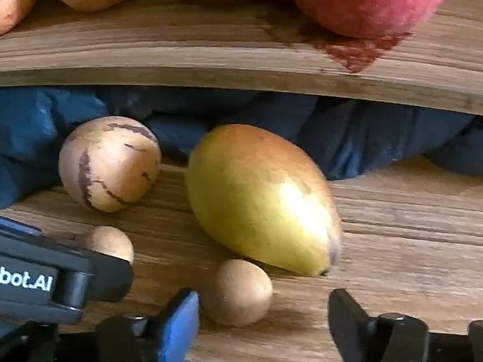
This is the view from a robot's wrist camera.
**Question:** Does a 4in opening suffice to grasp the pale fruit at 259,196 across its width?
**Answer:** yes

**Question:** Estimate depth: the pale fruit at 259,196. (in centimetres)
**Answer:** Depth: 15.6cm.

